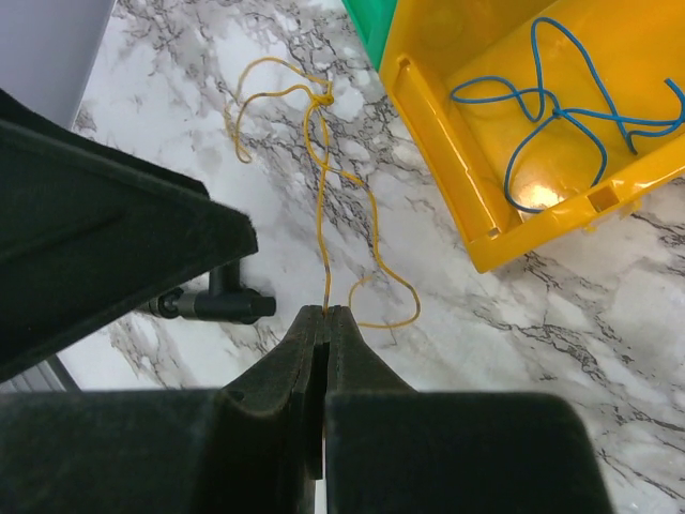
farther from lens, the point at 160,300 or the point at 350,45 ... the point at 160,300
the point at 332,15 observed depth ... 27.7 centimeters
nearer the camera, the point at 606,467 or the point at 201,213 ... the point at 201,213
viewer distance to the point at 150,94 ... 36.9 centimeters
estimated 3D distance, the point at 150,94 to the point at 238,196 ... 14.5 centimeters
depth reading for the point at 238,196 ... 31.5 centimeters
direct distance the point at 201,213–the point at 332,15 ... 22.3 centimeters
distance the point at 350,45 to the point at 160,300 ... 22.6 centimeters
